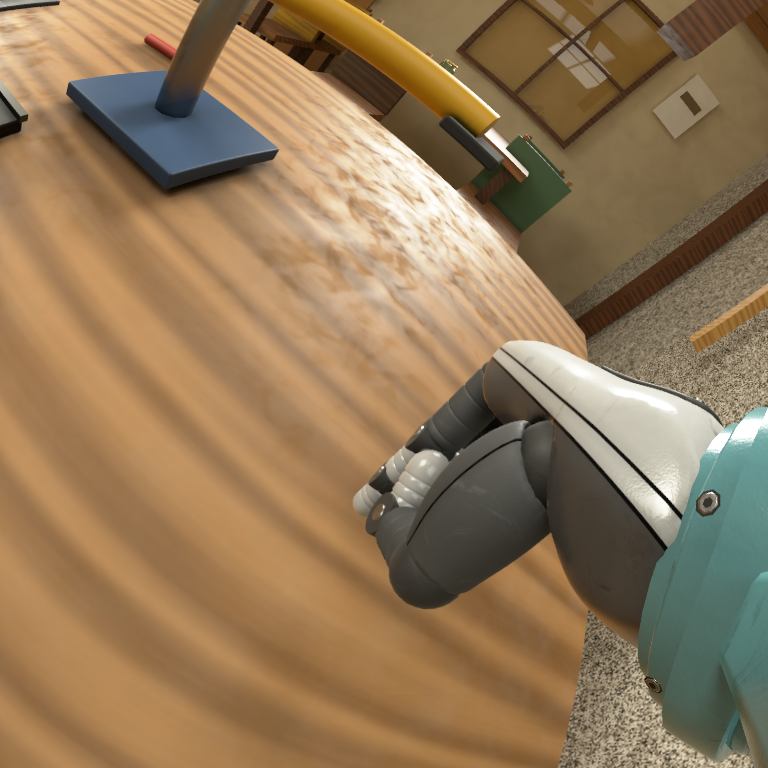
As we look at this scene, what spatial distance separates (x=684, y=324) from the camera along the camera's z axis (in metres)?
1.77

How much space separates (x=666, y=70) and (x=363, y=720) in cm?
395.7

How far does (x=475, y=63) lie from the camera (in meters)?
2.44

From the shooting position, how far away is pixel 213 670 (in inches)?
4.74

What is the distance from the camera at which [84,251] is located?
0.552 feet

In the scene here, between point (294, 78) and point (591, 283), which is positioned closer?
point (294, 78)

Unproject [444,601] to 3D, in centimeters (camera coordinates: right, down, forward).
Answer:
(1.6, 5.8, 9.3)

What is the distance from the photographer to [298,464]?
0.648 ft

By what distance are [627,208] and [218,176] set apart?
3.62m

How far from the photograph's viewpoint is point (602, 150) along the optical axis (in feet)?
8.34

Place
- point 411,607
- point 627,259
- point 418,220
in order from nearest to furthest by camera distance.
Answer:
point 411,607, point 418,220, point 627,259

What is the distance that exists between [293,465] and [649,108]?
12.313 ft

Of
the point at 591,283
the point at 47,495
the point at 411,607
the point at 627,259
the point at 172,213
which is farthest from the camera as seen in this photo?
the point at 591,283

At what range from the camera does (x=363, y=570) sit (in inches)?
7.42

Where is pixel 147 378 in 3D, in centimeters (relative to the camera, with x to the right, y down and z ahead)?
(-11.4, -0.3, 16.6)

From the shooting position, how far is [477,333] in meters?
0.39

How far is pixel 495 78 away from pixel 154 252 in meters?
3.51

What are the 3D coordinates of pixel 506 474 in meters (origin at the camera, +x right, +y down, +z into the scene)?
(0.026, 0.019, 0.080)

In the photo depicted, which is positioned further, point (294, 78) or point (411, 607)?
point (294, 78)

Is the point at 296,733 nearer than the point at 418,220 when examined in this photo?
Yes

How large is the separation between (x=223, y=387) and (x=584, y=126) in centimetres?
353.5

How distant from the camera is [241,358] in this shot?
206 mm

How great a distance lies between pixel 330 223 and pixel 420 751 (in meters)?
0.39
